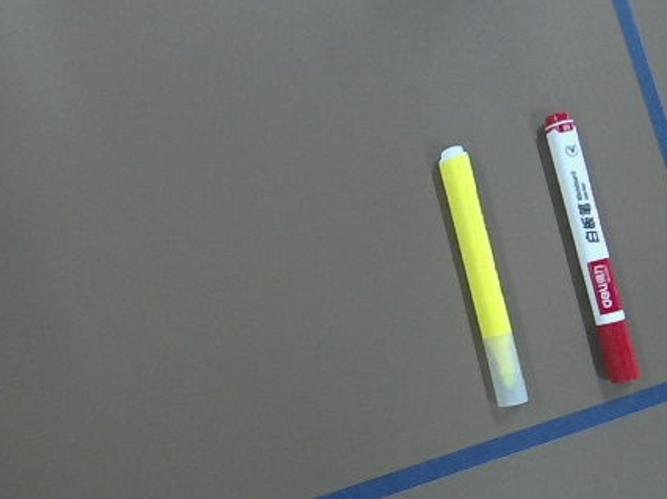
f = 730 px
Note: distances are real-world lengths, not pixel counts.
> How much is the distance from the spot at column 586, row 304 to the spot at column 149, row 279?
approx. 22.9 cm
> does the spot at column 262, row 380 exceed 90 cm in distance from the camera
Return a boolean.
false
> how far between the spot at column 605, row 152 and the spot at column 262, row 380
approx. 22.9 cm
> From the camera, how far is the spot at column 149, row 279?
approx. 35.3 cm
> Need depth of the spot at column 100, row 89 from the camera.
approx. 36.5 cm
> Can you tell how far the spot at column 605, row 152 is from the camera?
approx. 40.7 cm
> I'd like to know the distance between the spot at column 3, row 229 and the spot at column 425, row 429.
approx. 22.3 cm
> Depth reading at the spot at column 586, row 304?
approx. 38.9 cm
